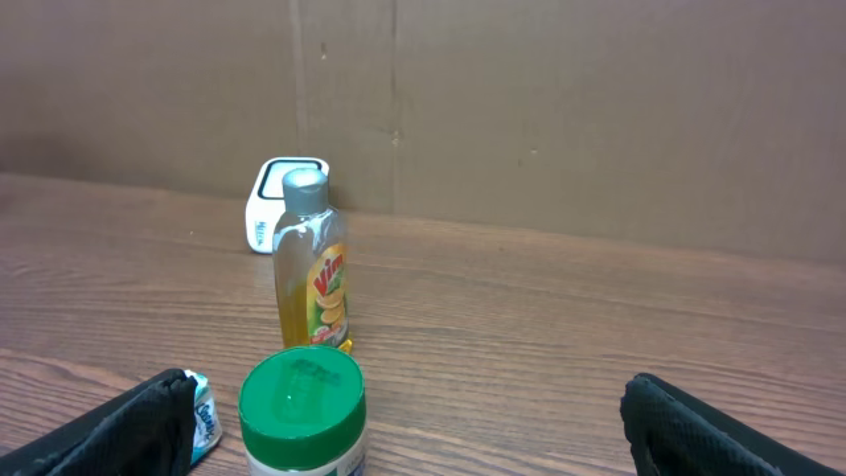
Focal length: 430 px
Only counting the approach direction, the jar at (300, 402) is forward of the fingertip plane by 87 millimetres.
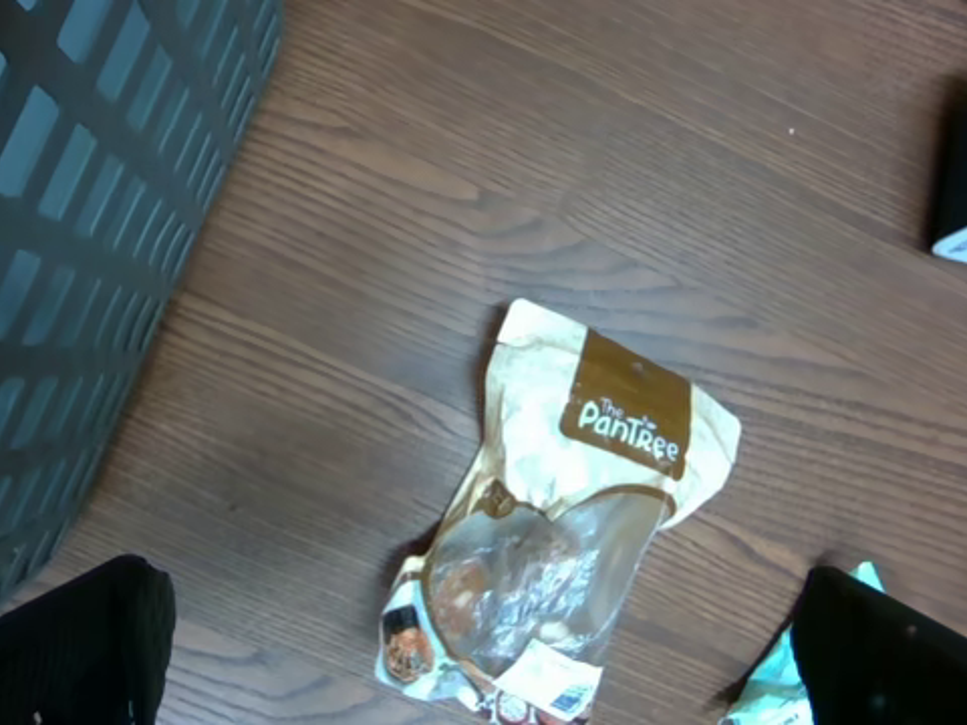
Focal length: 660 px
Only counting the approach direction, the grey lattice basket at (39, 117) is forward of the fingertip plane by 101 millimetres.
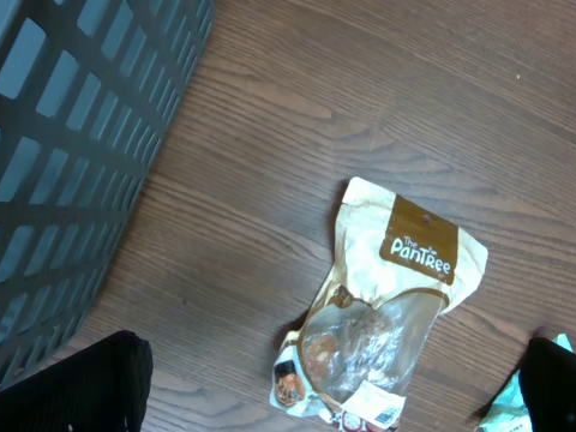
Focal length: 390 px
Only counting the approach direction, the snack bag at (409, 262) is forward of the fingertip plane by 210 millimetres.
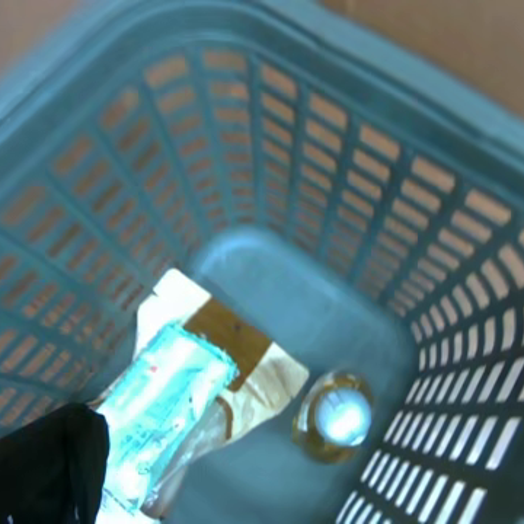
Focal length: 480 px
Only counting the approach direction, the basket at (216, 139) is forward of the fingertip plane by 267 millimetres.
